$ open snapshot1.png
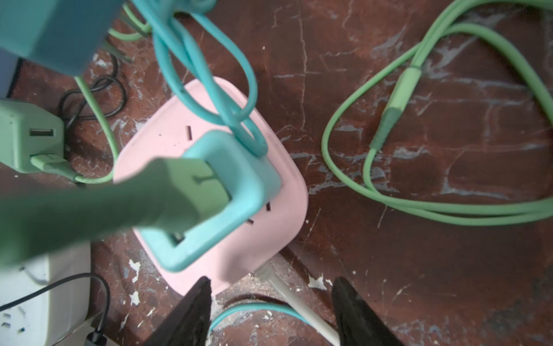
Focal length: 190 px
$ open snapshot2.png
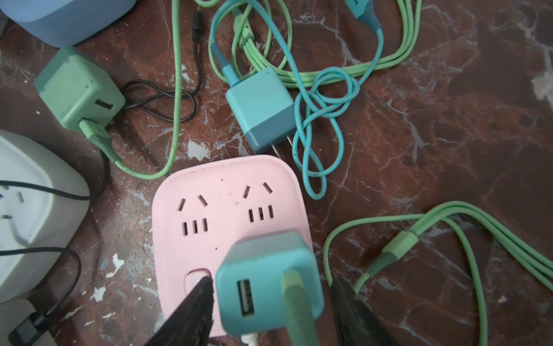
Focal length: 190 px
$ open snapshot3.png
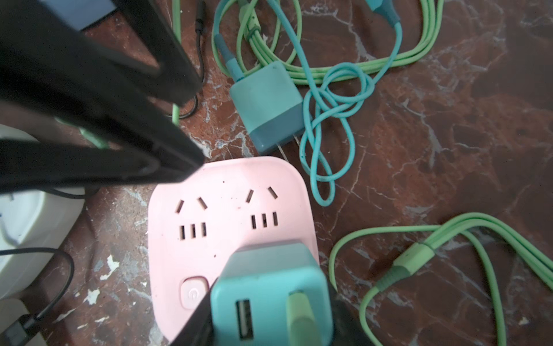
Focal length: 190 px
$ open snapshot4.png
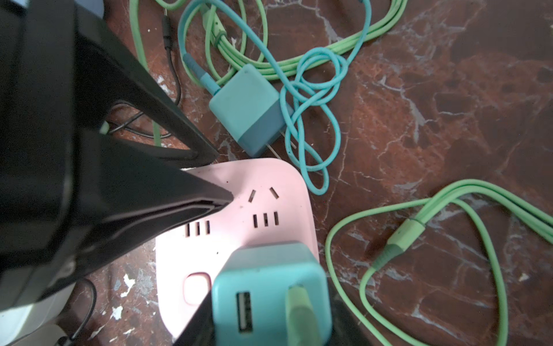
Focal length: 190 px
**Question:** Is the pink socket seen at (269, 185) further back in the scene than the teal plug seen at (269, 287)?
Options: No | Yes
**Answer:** Yes

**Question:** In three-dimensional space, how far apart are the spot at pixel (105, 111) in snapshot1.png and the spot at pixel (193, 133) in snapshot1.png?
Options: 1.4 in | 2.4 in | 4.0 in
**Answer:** 4.0 in

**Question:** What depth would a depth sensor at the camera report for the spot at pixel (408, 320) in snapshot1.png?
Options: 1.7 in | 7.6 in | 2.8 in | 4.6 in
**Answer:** 4.6 in

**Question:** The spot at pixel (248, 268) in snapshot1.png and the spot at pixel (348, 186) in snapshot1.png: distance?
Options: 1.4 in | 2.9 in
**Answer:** 2.9 in

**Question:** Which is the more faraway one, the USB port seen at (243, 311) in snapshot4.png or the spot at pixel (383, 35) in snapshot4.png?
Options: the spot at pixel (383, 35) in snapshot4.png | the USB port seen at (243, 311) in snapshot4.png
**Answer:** the spot at pixel (383, 35) in snapshot4.png

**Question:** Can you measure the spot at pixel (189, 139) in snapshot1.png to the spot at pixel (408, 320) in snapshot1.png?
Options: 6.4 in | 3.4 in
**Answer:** 6.4 in

